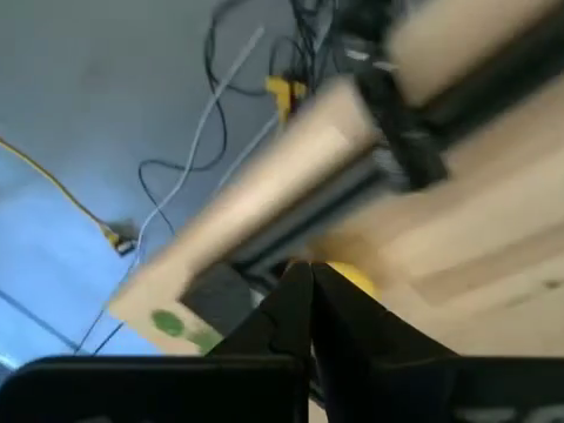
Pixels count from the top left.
Find the depth of the spot at pixel (x=398, y=154).
A: 12.6 inches
B: 6.0 inches
B
How much distance separates the camera from the metal rail located at (x=319, y=202)?
A: 4.3 inches
B: 2.5 inches
C: 7.4 inches
C
Which is nearer to us in this shot, the spot at pixel (x=81, y=210) or the spot at pixel (x=323, y=229)?
A: the spot at pixel (x=323, y=229)
B: the spot at pixel (x=81, y=210)
A
Guess how far the spot at pixel (x=316, y=138) is from the lens.
A: 7.4 inches
B: 3.4 inches
C: 16.3 inches
A
For the log: distance between the spot at pixel (x=323, y=229) and the metal rail located at (x=319, y=202)?
A: 0.7 inches
B: 2.9 inches
C: 1.4 inches
D: 6.0 inches
A
Is the spot at pixel (x=276, y=229) less than 20 inches from the camera?
A: Yes
B: No
A
How far away does the spot at pixel (x=319, y=136) sit from the point where this was shot?
A: 7.4 inches
B: 1.6 inches
C: 3.4 inches
A
